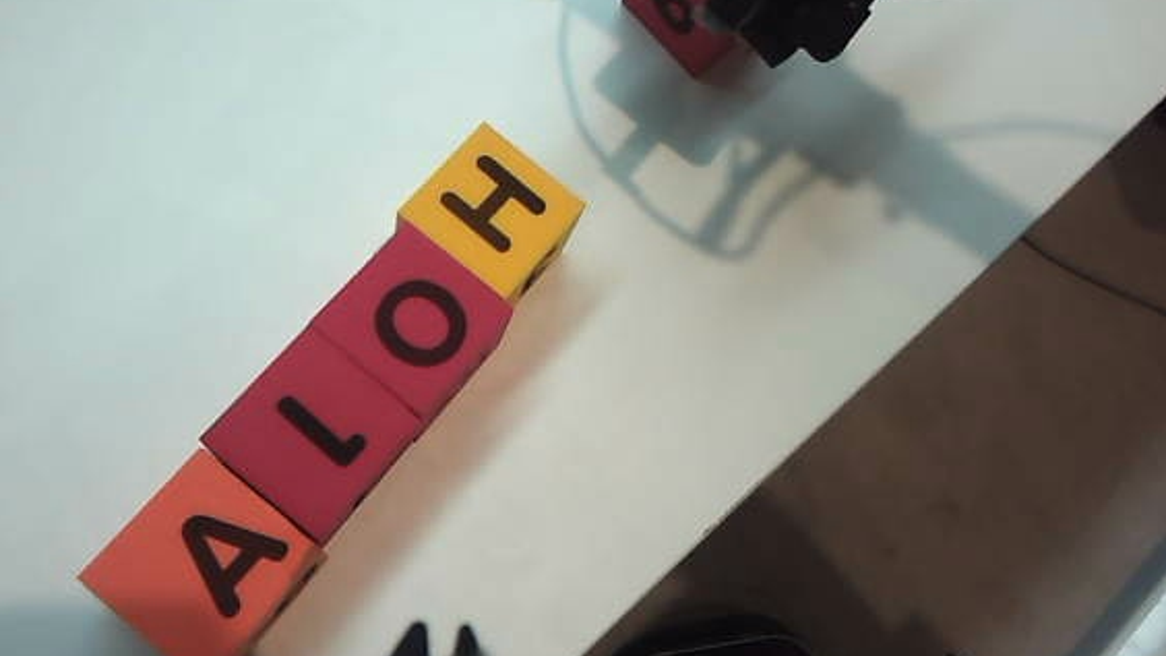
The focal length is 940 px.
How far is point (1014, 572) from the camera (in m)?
1.18
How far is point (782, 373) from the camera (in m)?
0.39
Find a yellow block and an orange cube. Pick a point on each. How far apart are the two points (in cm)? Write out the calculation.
Yellow block: pixel (501, 216), depth ≈ 34.1 cm
Orange cube: pixel (207, 561), depth ≈ 28.7 cm
Offset in the image plane ≈ 14.0 cm
Depth offset = 34.1 - 28.7 = 5.4 cm
Distance = √(offset in the image plane² + depth offset²) = √(14.0² + 5.4²) = 15.0 cm
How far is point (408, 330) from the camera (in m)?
0.32
